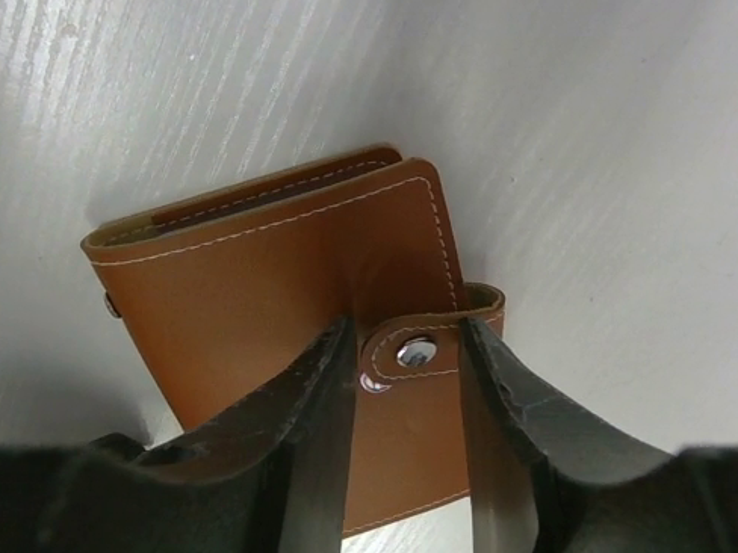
> Is it the point at column 421, row 80 or the point at column 664, row 227 that's farther from the camera? Format: JSON
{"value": "point at column 664, row 227"}
> Is it the point at column 520, row 502 or the point at column 584, row 322 that's farther from the camera? Format: JSON
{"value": "point at column 584, row 322"}
> Is it the point at column 280, row 88 or the point at column 282, row 408 that's farther from the camera? Format: JSON
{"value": "point at column 280, row 88"}
> camera to the point at column 513, row 454 distance pls
Answer in centimetres. Format: JSON
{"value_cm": 7.4}
